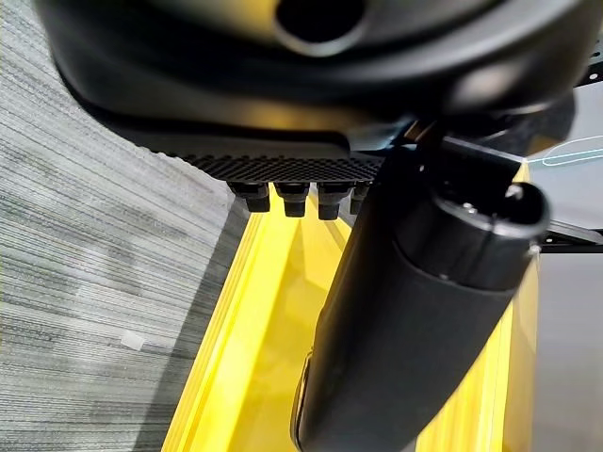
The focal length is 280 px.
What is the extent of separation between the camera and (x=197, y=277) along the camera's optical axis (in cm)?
64.7

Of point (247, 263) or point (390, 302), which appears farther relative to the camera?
point (247, 263)

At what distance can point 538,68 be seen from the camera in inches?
1.67

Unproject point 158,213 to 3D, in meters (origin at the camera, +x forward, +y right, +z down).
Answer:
(0.583, -0.319, -0.047)

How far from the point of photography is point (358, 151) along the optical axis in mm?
73

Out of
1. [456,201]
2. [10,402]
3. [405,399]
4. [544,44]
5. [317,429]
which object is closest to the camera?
[544,44]

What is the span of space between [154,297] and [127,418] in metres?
0.232

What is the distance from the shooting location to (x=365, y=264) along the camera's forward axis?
0.078 metres

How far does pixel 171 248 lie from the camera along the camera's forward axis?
1.981 ft

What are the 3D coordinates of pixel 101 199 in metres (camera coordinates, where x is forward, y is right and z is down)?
(0.508, -0.380, -0.066)

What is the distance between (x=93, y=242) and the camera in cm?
50.2

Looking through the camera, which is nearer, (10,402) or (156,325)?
(10,402)

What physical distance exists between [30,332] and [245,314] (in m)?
0.329

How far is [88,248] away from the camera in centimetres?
49.6

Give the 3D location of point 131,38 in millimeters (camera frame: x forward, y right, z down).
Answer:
(44, -29, -31)

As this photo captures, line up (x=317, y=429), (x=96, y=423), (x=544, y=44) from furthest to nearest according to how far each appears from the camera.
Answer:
(x=96, y=423) → (x=317, y=429) → (x=544, y=44)

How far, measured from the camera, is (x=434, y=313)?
7.3 cm

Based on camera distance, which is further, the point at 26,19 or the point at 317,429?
the point at 26,19

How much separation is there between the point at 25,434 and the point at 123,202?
15.85 inches

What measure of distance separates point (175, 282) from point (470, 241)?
650 millimetres

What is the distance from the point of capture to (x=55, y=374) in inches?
18.27

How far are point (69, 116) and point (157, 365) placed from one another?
487mm

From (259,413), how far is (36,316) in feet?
1.334
